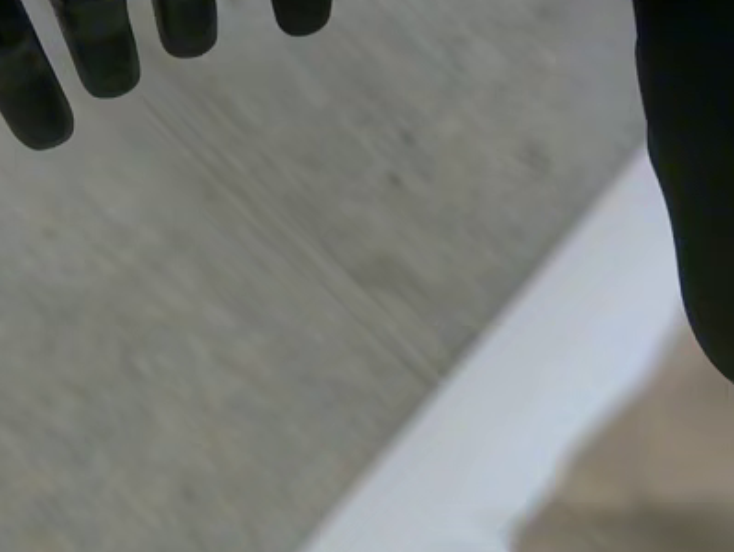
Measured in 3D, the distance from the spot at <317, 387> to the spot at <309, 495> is 9 cm.
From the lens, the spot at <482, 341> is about 63 cm away.
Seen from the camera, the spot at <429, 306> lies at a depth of 63 cm.
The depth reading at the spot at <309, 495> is 58 cm.
